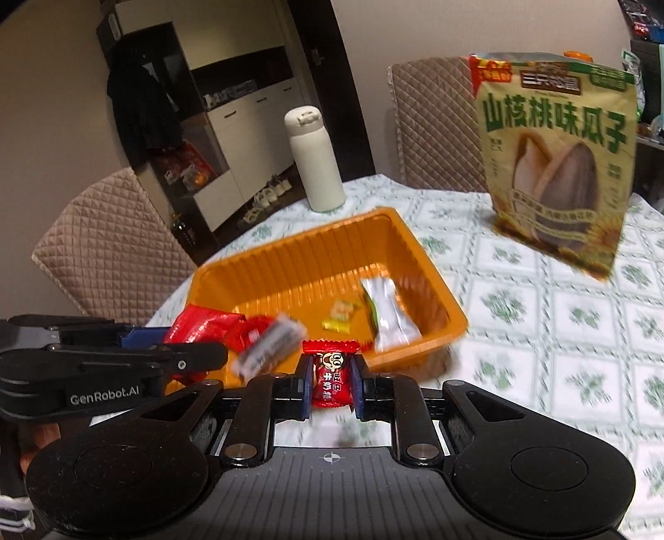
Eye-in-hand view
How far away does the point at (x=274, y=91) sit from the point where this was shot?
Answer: approximately 232.3 centimetres
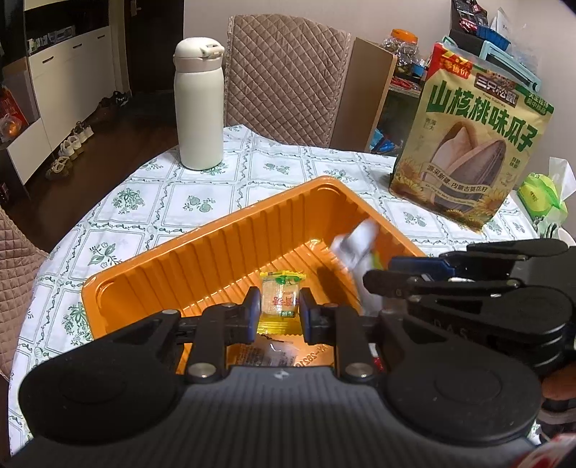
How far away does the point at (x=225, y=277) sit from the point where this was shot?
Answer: approximately 24.8 centimetres
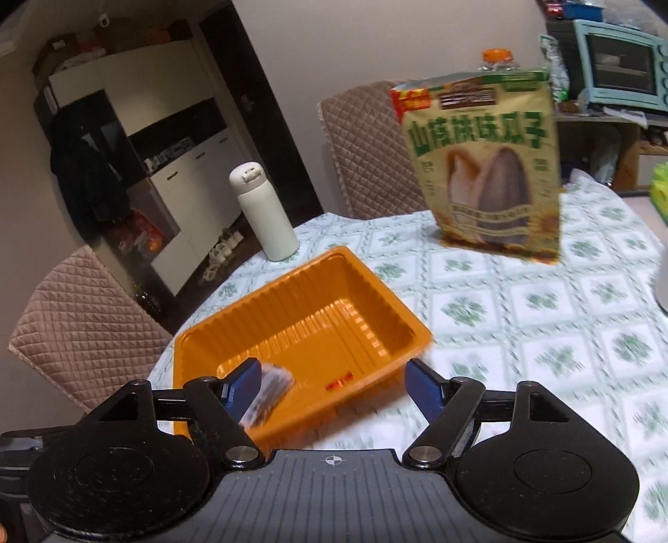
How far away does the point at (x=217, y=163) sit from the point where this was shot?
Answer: approximately 250.0 centimetres
